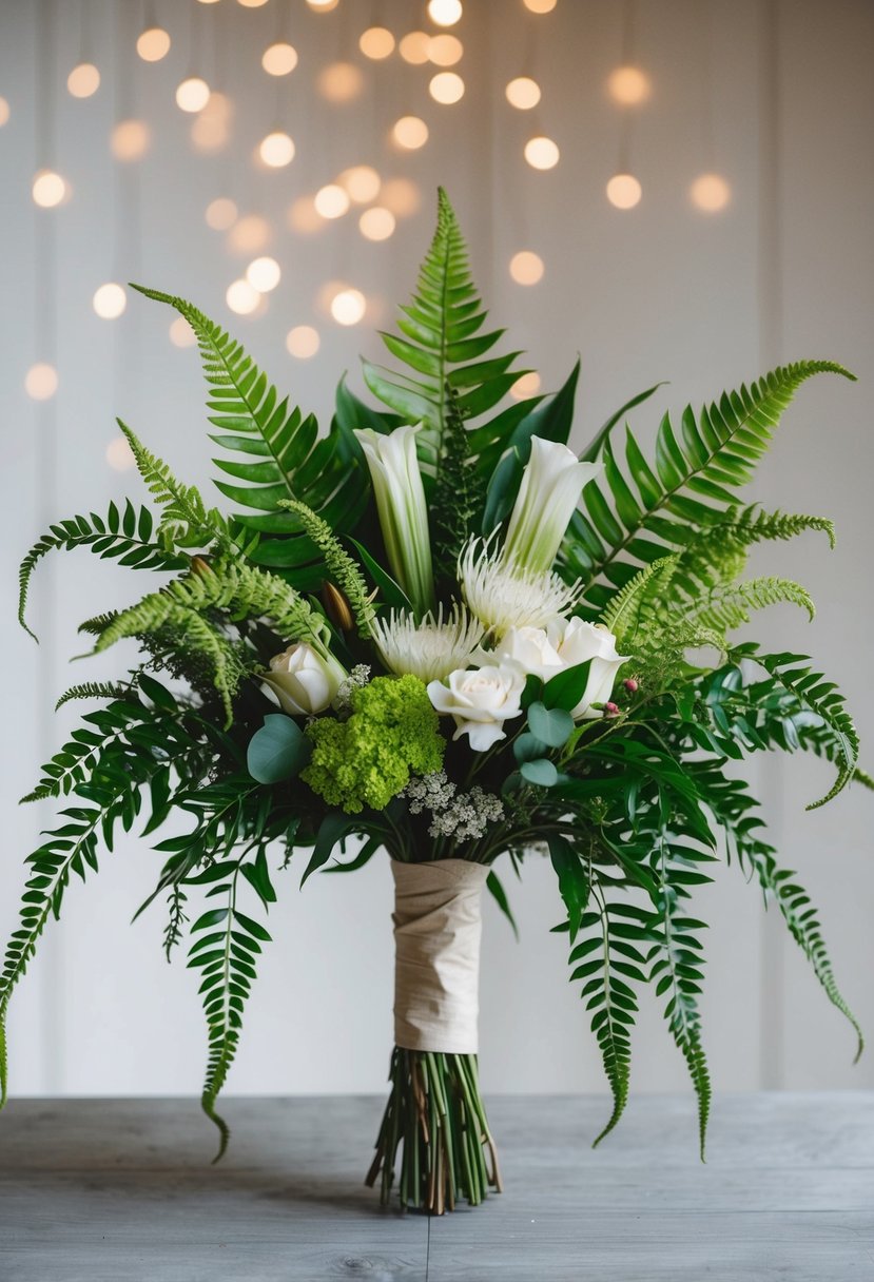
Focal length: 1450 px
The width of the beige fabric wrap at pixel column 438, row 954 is 0.053 m.
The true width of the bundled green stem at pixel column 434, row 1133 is 0.073 m.
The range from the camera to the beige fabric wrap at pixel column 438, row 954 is 0.945 m.
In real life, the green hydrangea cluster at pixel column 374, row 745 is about 0.086 m long.
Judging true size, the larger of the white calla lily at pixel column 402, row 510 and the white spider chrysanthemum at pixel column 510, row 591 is the white calla lily.
